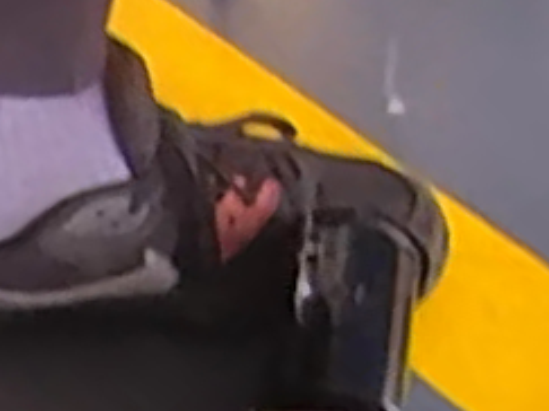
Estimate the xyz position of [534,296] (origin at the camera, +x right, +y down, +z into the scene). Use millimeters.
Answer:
(125, 45, 655)

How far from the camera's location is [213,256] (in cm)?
57.0

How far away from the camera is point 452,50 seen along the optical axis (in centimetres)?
85.7

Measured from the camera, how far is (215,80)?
77.1cm

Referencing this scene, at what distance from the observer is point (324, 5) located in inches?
32.80

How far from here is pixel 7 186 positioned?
0.530m

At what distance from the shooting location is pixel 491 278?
66.1 centimetres

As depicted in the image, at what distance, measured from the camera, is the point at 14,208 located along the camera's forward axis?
0.535 m

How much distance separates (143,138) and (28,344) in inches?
4.88

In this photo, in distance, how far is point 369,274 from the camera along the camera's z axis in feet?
1.718

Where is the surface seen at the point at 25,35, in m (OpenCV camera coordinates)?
(-0.093, -0.064, 0.493)

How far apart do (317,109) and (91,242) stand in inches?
8.75

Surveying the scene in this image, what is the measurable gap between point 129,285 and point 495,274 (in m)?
0.196

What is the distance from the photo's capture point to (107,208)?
54.5 cm

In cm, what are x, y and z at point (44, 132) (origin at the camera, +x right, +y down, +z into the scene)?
(-9.2, -2.9, 52.6)
